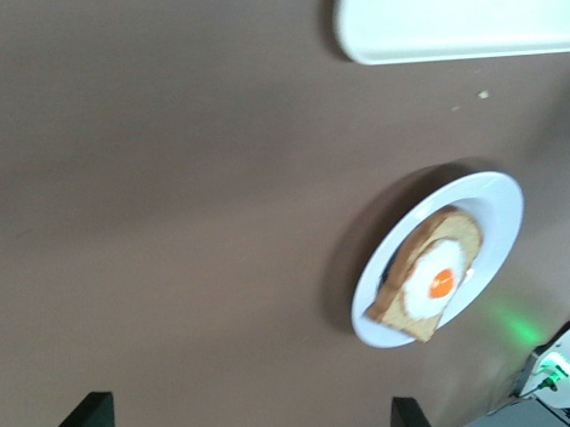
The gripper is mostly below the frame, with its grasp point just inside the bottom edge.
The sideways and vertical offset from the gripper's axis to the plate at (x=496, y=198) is 22.2 cm right and 8.1 cm up.
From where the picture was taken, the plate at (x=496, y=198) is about 46.5 cm away.
